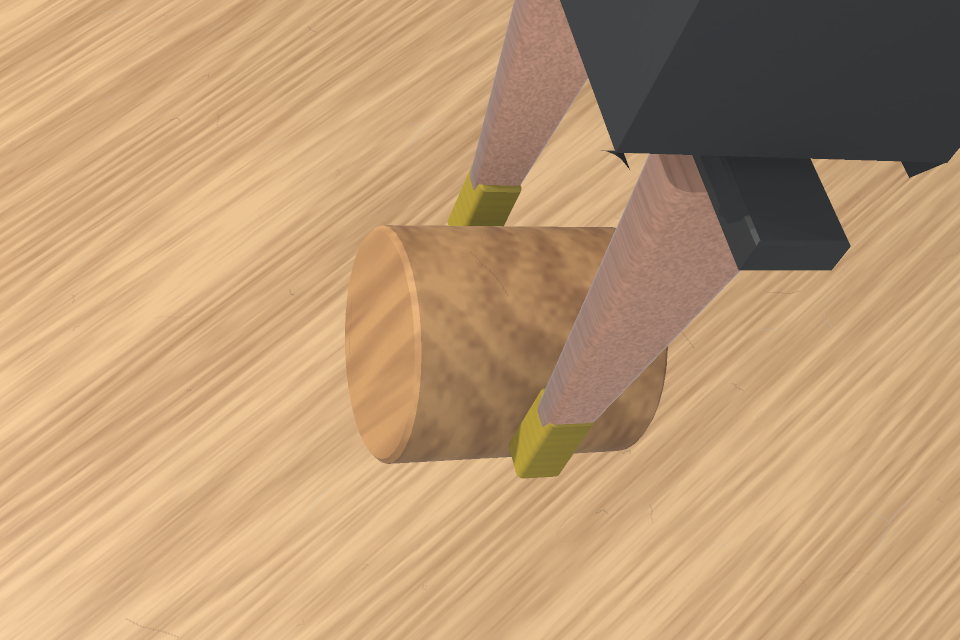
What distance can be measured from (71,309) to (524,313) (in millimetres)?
267

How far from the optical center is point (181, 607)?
42.2 centimetres

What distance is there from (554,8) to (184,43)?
33.2 centimetres

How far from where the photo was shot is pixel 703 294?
210 mm

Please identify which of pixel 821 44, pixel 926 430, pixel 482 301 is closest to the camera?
pixel 821 44

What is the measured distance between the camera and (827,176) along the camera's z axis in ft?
1.685

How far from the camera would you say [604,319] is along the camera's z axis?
21.1 cm

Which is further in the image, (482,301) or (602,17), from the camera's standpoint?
(482,301)

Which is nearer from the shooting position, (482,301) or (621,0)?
(621,0)

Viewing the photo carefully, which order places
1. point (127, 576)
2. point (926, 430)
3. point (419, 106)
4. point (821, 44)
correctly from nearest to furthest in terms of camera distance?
point (821, 44) → point (127, 576) → point (926, 430) → point (419, 106)

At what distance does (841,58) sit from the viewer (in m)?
0.166

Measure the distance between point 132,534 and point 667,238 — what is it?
0.929 feet

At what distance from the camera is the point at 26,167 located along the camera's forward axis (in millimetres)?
503

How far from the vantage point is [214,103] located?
52.1 centimetres

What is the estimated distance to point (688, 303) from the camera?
211 mm

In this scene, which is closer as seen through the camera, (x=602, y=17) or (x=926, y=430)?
(x=602, y=17)

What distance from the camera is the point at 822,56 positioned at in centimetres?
16.4

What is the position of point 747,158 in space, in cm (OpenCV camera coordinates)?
(3.4, -2.1, 18.3)

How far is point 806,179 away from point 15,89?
40.4 cm

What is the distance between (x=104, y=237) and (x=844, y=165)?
0.264 m

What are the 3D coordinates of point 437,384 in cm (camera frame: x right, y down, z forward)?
(-0.7, 1.1, 24.2)

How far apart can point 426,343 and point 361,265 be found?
1.33 inches

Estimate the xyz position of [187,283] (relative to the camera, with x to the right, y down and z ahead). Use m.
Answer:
(-0.099, -0.012, 0.480)
